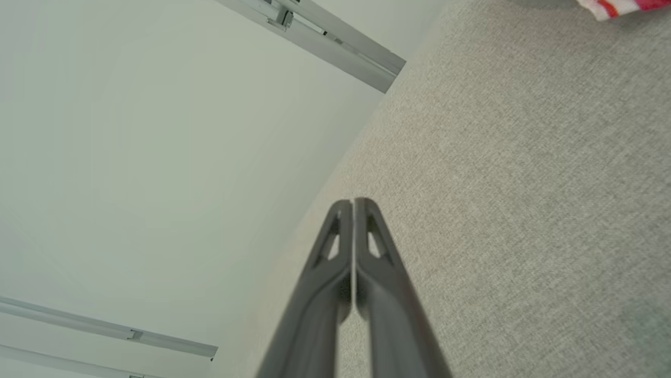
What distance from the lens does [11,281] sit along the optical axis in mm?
976

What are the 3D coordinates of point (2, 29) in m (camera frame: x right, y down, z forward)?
(-0.570, -0.273, 0.621)

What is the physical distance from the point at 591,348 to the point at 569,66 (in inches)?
5.47

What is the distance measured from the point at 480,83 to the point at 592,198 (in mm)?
124

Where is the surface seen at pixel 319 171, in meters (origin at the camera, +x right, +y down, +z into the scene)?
(-0.034, -0.040, 0.831)

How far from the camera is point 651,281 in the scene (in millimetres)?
131

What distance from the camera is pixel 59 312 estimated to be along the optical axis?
106.0cm

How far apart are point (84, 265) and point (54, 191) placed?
236 mm

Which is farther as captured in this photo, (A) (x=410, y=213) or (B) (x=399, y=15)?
(B) (x=399, y=15)

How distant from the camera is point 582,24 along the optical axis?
0.645ft

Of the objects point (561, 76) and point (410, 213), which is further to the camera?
point (410, 213)

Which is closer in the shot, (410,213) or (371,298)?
(371,298)

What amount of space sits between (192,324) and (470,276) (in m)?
1.116

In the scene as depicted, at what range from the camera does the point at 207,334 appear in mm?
1168

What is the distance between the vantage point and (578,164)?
0.558ft

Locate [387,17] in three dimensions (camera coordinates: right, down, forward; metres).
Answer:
(0.092, -0.304, 0.656)

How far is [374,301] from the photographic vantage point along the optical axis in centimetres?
7.4

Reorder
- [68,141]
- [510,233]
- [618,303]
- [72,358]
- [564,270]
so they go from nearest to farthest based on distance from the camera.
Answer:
1. [618,303]
2. [564,270]
3. [510,233]
4. [68,141]
5. [72,358]

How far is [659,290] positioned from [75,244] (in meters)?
1.098

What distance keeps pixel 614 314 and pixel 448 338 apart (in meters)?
0.084

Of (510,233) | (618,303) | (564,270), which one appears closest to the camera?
(618,303)

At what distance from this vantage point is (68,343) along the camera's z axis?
1059mm

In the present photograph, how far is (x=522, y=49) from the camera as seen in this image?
0.232 metres
